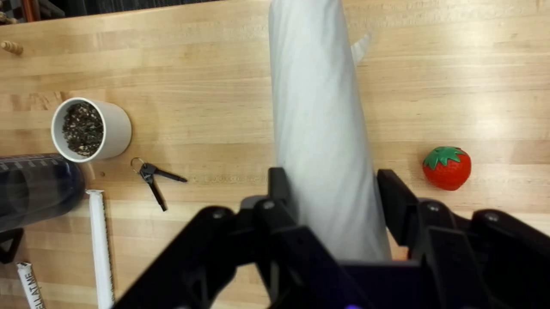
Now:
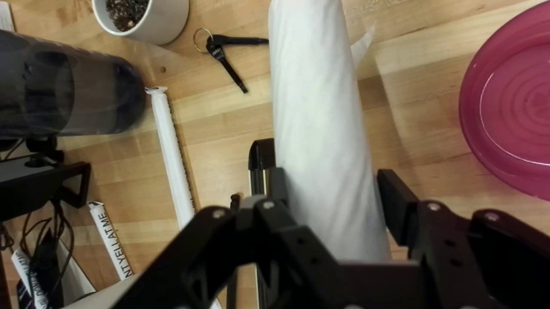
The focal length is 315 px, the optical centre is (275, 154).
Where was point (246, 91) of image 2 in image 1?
[166, 209]
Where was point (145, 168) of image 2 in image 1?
[74, 244]
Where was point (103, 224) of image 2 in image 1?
[28, 282]
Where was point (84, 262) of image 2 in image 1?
[4, 307]
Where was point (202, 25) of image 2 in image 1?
[139, 153]
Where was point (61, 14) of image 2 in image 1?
[15, 100]
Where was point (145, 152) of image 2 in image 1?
[76, 232]
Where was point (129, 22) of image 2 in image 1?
[81, 146]
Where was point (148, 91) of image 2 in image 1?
[87, 191]
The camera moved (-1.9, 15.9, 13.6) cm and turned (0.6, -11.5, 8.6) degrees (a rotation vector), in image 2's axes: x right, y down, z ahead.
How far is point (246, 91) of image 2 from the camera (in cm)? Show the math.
In image 1: (166, 209)
Lens distortion: small
Without the rotation = (166, 209) rotated by (-0.6, 11.5, -8.6) degrees = (242, 220)
Parallax in y = 220 - 91 = 129 px
Pixels from centre = 220 - 154 = 66 px
Depth = (focal length * move down - pixels from centre * move ahead) / parallax = (315 * 15.9 - 66 * 13.6) / 129 = (5008.5 - 897.6) / 129 = 4110.9 / 129 = 31.9 cm
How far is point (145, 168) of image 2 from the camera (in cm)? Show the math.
In image 1: (74, 244)
Lens distortion: small
Without the rotation = (74, 244) rotated by (-0.6, 11.5, -8.6) degrees = (167, 261)
Parallax in y = 261 - 168 = 93 px
Pixels from centre = 261 - 154 = 107 px
Depth = (focal length * move down - pixels from centre * move ahead) / parallax = (315 * 15.9 - 107 * 13.6) / 93 = (5008.5 - 1455.2) / 93 = 3553.3 / 93 = 38.2 cm
